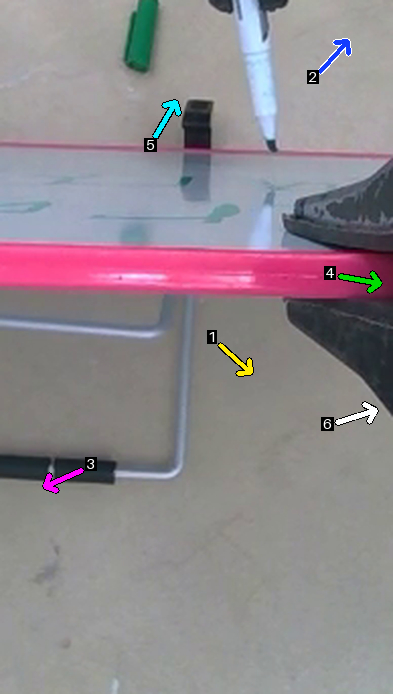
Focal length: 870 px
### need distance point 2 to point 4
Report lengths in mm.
363

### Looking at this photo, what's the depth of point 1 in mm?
397

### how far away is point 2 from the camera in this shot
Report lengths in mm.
437

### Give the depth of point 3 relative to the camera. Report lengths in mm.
386

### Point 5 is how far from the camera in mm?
427

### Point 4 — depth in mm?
112

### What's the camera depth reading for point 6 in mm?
395

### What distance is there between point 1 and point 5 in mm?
141

